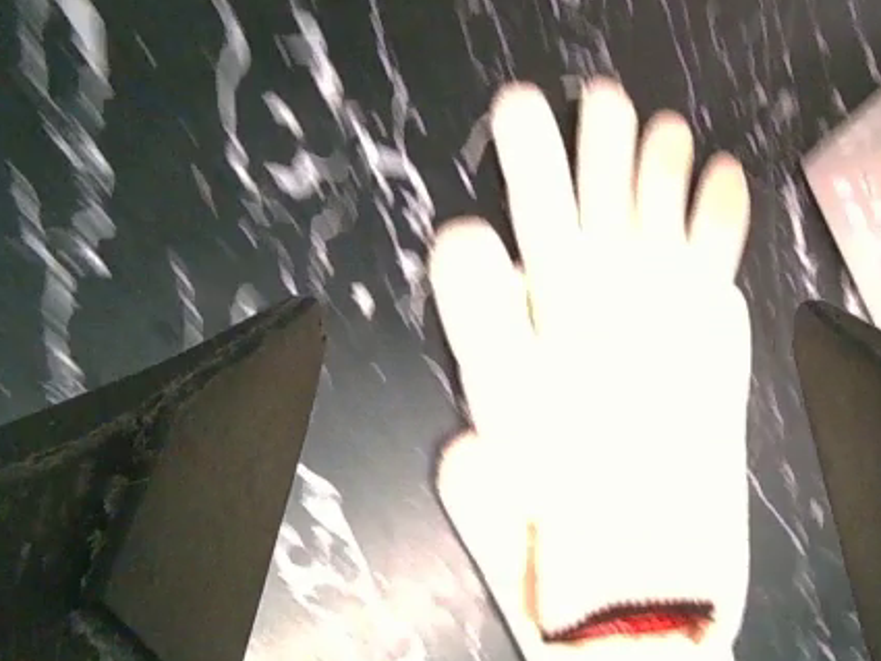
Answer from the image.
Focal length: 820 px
The along-axis distance from the fingertips to the cream glove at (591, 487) works out to 3.7 cm.
The side-to-side move that centers the gripper on the cream glove is 1.2 cm right.
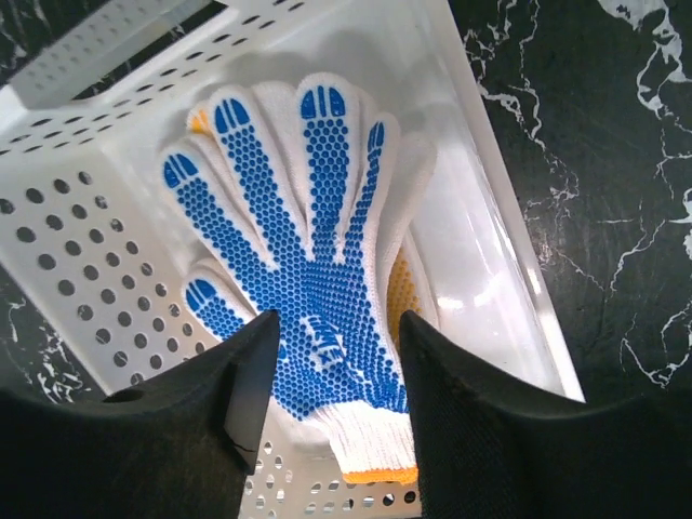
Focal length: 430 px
The along-axis distance from the fingertips to the basket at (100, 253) works out to 6.8 cm.
The side-to-side move that centers the gripper on the blue-dotted glove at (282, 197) is 2.8 cm left.
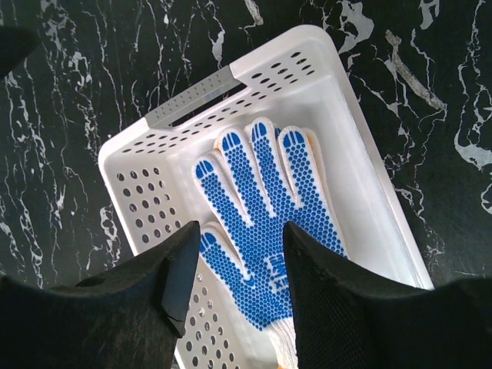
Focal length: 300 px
The along-axis distance from the fingertips to the basket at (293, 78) works out to 14.0 cm.
The side-to-side move that centers the gripper on the glove is 0.7 cm right.
